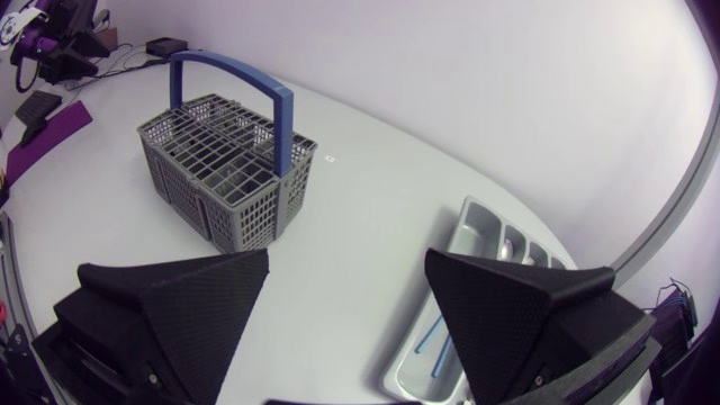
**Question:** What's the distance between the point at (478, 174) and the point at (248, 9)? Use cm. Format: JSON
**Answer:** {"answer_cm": 90.9}

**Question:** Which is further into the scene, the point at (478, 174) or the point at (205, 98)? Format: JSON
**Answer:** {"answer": "point at (478, 174)"}

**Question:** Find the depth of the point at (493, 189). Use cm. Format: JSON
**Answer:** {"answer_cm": 59.7}

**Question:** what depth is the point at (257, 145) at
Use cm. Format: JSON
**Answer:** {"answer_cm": 27.9}

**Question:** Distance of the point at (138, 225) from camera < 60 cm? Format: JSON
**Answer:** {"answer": true}

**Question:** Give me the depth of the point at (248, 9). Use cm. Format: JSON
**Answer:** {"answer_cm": 67.0}

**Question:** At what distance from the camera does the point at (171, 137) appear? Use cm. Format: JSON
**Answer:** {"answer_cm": 25.7}

